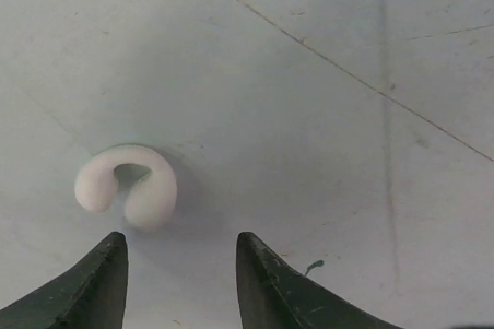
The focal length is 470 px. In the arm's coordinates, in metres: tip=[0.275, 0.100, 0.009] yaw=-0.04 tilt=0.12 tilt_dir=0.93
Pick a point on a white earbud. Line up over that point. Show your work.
White earbud: pixel (152, 196)
Where the gripper would land: (177, 222)
Gap right in the image: about -0.007 m
Gap up in the image: about 0.019 m
Image right, in the arm's axes = (cos(yaw), sin(yaw)) = (cos(-0.04), sin(-0.04)) = (0.999, -0.040)
Image up, in the arm's axes = (-sin(yaw), cos(yaw)) = (0.040, 0.999)
Move = gap right * image right + gap up * image up = -0.007 * (0.999, -0.040) + 0.019 * (0.040, 0.999) = (-0.006, 0.019) m
Target = tip + move = (0.275, 0.100) + (-0.006, 0.019) = (0.269, 0.119) m
Length of the move = sqrt((-0.006)^2 + 0.019^2) = 0.01992 m
Already lined up (within 0.02 m)? 0.01992 < 0.02, so yes
